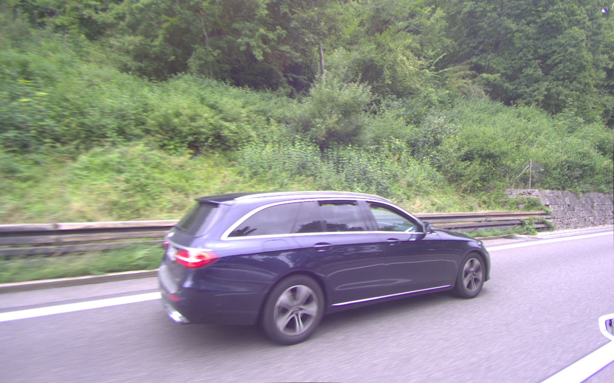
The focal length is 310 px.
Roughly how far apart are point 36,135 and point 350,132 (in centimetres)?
1099

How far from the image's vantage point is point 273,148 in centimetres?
1183

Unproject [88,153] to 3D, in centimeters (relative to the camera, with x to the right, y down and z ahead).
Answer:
(-594, -103, 846)

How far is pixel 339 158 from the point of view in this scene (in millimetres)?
12618

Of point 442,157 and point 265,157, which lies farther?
point 442,157

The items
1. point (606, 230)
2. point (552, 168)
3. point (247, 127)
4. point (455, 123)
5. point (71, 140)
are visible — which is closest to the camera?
point (71, 140)

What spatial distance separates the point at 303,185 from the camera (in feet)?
34.8

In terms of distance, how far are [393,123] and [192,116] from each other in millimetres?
9765

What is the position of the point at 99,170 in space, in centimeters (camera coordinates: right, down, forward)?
(-525, -55, 787)

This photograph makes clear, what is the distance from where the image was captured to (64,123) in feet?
29.2

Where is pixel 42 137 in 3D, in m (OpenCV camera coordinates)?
(-7.12, -1.44, 8.39)

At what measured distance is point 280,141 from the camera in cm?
1240

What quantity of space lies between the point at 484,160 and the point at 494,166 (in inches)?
21.3

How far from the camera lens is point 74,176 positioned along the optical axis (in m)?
7.53

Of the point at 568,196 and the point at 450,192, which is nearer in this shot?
the point at 450,192

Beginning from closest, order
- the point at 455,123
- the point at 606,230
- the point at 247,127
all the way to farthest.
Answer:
the point at 247,127
the point at 606,230
the point at 455,123

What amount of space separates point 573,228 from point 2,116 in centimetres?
2016

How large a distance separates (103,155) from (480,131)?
15478mm

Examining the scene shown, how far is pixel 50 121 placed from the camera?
8480mm

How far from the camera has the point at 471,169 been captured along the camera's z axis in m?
14.2

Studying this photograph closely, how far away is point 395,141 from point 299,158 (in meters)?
5.75

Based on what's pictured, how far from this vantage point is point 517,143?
15.1 meters

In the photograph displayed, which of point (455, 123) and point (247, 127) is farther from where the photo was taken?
point (455, 123)
